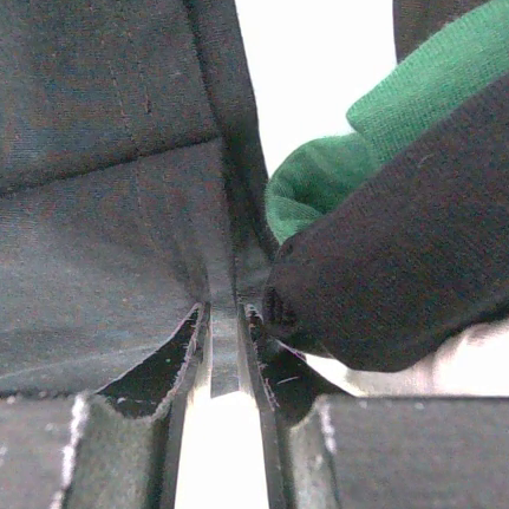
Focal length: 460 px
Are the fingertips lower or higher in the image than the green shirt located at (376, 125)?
lower
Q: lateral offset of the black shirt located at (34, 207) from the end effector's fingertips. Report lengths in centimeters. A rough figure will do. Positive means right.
-5
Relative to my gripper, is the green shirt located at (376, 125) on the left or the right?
right
